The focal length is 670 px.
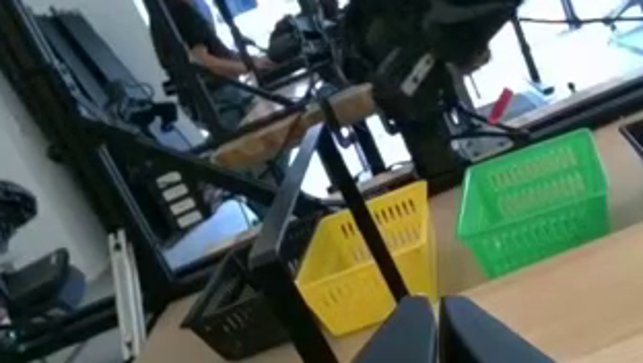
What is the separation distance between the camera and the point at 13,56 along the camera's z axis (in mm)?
873

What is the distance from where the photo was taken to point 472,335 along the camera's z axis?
0.282 ft

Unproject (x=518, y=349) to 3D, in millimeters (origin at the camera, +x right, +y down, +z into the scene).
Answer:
(25, 21, 80)

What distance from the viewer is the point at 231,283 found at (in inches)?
30.45

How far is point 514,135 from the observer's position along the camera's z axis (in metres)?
0.908

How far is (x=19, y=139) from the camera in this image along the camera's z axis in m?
3.296

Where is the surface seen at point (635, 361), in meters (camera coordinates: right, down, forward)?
(0.179, 0.103, 0.358)

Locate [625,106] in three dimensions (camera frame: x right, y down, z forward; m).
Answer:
(0.421, -0.104, 0.892)

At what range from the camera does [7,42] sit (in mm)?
868

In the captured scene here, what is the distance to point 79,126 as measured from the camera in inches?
35.81

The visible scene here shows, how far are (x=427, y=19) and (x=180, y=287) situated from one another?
0.572 meters

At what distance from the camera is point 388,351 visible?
0.081 m

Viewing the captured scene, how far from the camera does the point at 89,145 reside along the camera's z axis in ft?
3.007
